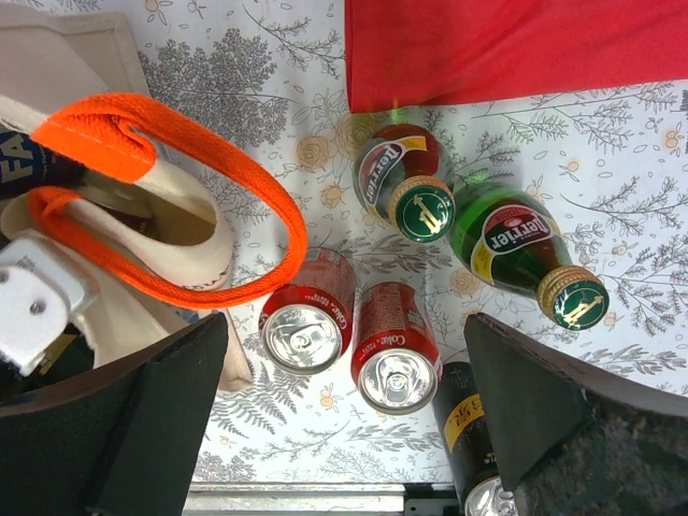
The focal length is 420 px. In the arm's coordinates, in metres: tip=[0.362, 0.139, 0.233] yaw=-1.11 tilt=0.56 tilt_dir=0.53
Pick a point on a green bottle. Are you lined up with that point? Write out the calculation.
Green bottle: at (507, 241)
Going straight down, the gripper lands at: (359, 203)
Offset right in the image ≈ 0.087 m
Offset up in the image ≈ 0.000 m
Image right, in the arm's axes = (cos(yaw), sin(yaw)) = (cos(-1.11), sin(-1.11)) = (0.445, -0.896)
Image up, in the arm's axes = (-sin(yaw), cos(yaw)) = (0.896, 0.445)
Move = offset right · image right + offset up · image up = 0.087 · (0.445, -0.896) + 0.000 · (0.896, 0.445) = (0.039, -0.078) m
Target = tip + move = (0.362, 0.139) + (0.039, -0.078) = (0.401, 0.061) m
Length of the move = √(0.039² + (-0.078)²) = 0.087 m
Lined up (within 0.02 m)? 0.087 ≥ 0.02, so no
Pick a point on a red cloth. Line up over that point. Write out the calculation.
Red cloth: at (414, 51)
Going straight down, the gripper lands at: (359, 203)
Offset right in the image ≈ 0.040 m
Offset up in the image ≈ 0.117 m
Image right, in the arm's axes = (cos(yaw), sin(yaw)) = (cos(-1.11), sin(-1.11)) = (0.445, -0.896)
Image up, in the arm's axes = (-sin(yaw), cos(yaw)) = (0.896, 0.445)
Move = offset right · image right + offset up · image up = 0.040 · (0.445, -0.896) + 0.117 · (0.896, 0.445) = (0.123, 0.016) m
Target = tip + move = (0.362, 0.139) + (0.123, 0.016) = (0.485, 0.155) m
Length of the move = √(0.123² + 0.016²) = 0.124 m
Lined up to begin with (within 0.02 m)? 0.124 ≥ 0.02, so no
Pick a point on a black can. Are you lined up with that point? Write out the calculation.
Black can: at (457, 405)
Going straight down, the gripper lands at: (359, 203)
Offset right in the image ≈ 0.082 m
Offset up in the image ≈ -0.155 m
Image right, in the arm's axes = (cos(yaw), sin(yaw)) = (cos(-1.11), sin(-1.11)) = (0.445, -0.896)
Image up, in the arm's axes = (-sin(yaw), cos(yaw)) = (0.896, 0.445)
Move = offset right · image right + offset up · image up = 0.082 · (0.445, -0.896) + (-0.155) · (0.896, 0.445) = (-0.102, -0.142) m
Target = tip + move = (0.362, 0.139) + (-0.102, -0.142) = (0.260, -0.003) m
Length of the move = √((-0.102)² + (-0.142)²) = 0.175 m
Lined up (within 0.02 m)? 0.175 ≥ 0.02, so no
